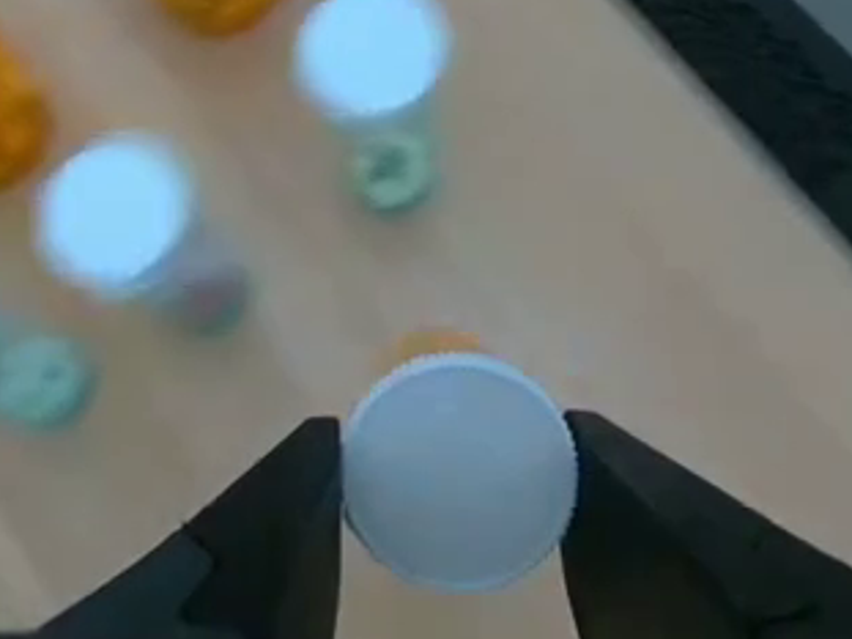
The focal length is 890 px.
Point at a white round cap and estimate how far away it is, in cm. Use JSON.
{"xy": [461, 473], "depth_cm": 9.6}
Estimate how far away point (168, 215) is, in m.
0.154
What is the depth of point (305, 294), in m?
0.212
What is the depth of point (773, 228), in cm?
20.4
